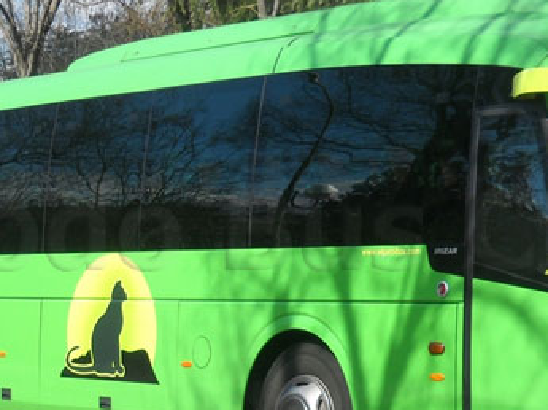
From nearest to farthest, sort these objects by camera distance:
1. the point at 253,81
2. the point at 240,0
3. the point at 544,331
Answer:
the point at 544,331
the point at 253,81
the point at 240,0

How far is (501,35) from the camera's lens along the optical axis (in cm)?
1009

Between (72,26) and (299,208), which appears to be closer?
(299,208)

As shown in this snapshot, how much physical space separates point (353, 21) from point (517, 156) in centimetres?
217

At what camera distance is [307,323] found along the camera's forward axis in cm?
1086

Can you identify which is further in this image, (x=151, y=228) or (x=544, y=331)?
(x=151, y=228)

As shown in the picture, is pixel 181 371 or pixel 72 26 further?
pixel 72 26

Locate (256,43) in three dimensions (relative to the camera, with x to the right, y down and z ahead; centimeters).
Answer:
(-13, -121, 1193)

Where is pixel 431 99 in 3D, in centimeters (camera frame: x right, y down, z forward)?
(102, -68, 1034)

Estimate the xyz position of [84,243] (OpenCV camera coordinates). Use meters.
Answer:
(-1.54, 0.32, 12.96)

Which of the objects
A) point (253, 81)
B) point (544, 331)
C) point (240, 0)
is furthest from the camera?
point (240, 0)

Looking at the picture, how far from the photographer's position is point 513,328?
9614 mm

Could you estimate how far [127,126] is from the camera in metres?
12.8

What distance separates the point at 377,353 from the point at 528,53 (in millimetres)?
2168

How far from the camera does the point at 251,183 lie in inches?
451

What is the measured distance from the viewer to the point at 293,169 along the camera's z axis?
36.7ft

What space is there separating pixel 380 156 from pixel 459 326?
1348mm

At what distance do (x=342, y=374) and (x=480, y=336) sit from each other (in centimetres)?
127

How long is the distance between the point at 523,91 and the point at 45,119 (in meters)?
5.35

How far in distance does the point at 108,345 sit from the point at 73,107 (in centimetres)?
213

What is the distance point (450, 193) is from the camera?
10.1 m

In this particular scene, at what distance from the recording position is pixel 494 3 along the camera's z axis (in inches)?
415

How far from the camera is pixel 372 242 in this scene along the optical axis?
10.6 meters
